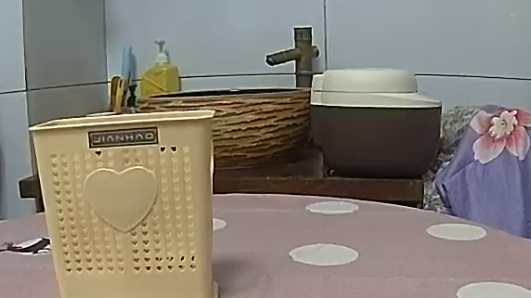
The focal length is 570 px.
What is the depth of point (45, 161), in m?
0.416
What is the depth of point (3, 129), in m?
1.154
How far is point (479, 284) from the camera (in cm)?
48.6
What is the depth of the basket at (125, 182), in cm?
45.5
